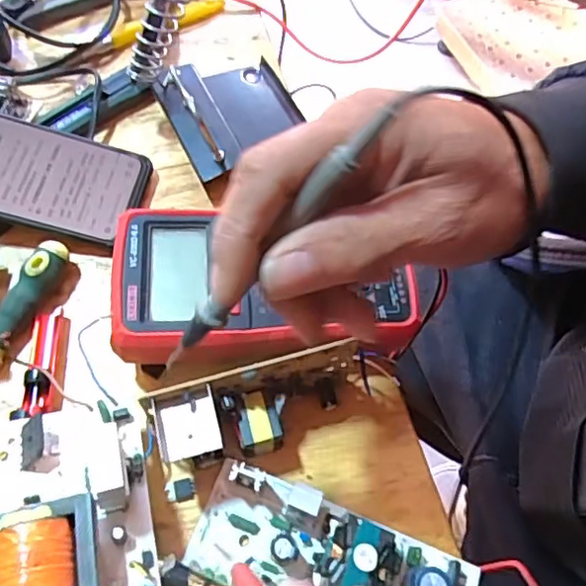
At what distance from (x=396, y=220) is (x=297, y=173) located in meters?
0.038

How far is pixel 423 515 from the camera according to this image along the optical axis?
345 mm

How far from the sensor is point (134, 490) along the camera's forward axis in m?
0.313

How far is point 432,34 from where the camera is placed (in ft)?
4.146

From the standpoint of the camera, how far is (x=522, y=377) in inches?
20.12

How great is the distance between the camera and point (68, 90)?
46.0 centimetres

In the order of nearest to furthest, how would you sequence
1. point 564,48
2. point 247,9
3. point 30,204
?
point 30,204 < point 247,9 < point 564,48

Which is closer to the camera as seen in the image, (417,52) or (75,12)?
(75,12)

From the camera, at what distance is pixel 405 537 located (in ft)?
1.102

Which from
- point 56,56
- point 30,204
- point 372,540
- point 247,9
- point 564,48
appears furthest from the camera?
point 564,48

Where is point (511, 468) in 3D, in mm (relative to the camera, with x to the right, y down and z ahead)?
(179, 141, 503)

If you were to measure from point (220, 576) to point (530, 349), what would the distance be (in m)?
0.319

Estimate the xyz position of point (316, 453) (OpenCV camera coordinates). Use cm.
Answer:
(1.4, 9.2, 35.6)

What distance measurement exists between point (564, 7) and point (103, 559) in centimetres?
136.0

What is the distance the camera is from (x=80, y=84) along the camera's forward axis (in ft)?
1.508

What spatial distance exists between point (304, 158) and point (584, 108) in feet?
0.464

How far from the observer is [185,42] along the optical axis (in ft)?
1.604

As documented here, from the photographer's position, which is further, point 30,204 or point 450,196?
point 30,204

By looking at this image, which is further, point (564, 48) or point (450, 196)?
point (564, 48)

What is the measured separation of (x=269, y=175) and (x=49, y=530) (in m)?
0.188

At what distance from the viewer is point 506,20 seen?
3.855ft

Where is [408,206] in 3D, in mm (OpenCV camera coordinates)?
(40, -31, 200)
